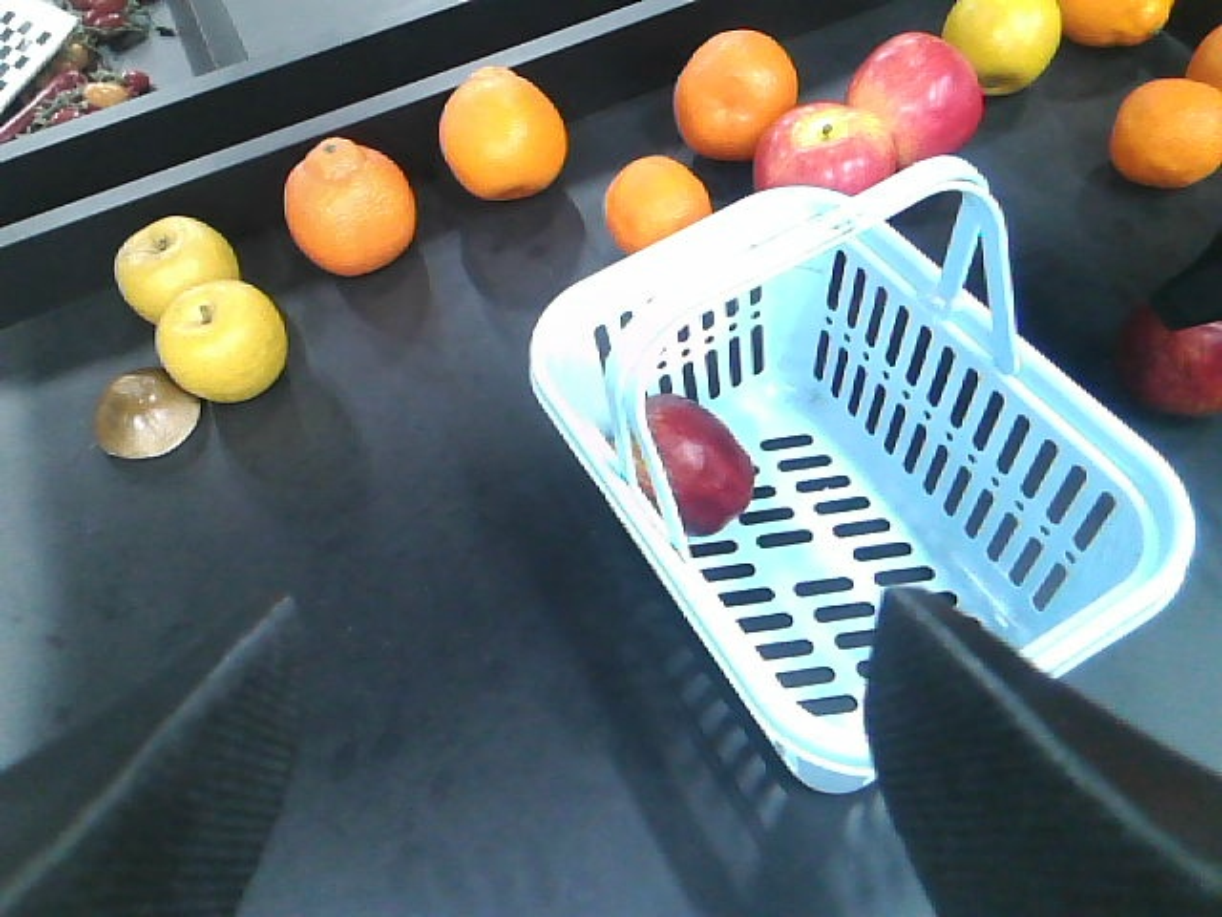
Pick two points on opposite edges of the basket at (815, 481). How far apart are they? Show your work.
Actual size ≈ 19.5 cm
Endpoints: (662, 581), (1027, 344)
Size in pixels = sqrt((1027 - 662)^2 + (581 - 344)^2) = 435 px
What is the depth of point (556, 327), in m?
0.453
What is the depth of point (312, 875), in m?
0.481
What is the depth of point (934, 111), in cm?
64.4
